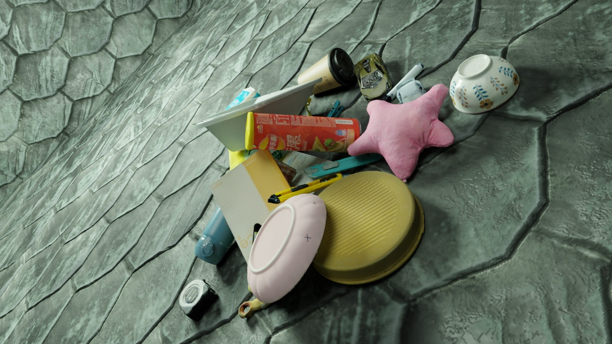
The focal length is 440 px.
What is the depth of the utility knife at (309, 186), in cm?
80.5
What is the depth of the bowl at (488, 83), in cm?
75.6
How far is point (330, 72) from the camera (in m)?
1.019
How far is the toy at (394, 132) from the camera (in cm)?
76.9
